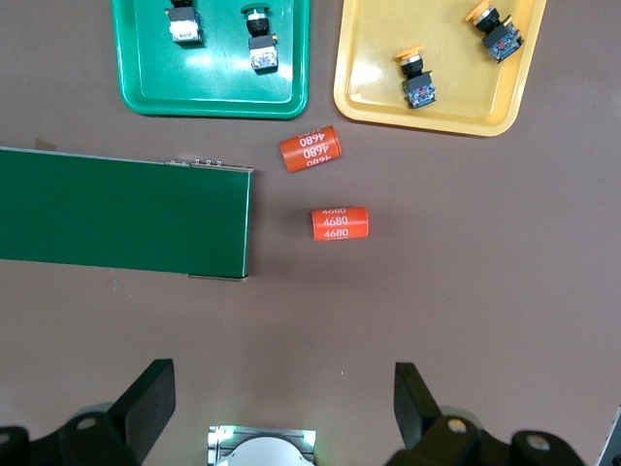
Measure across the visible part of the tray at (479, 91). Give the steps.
True size ~ 26.8 cm
Edge pixels: (338, 48), (528, 69)
Apparent size = sqrt((528 - 338)**2 + (69 - 48)**2) = 191 px
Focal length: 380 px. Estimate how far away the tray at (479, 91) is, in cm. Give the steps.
Distance from the camera = focal length * true size / apparent size = 380 * 26.8 / 191 = 53.3 cm
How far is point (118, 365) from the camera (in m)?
0.64
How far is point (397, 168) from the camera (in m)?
0.57
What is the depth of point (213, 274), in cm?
53.0
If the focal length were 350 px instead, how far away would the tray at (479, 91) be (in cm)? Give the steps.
Distance from the camera = focal length * true size / apparent size = 350 * 26.8 / 191 = 49.1 cm
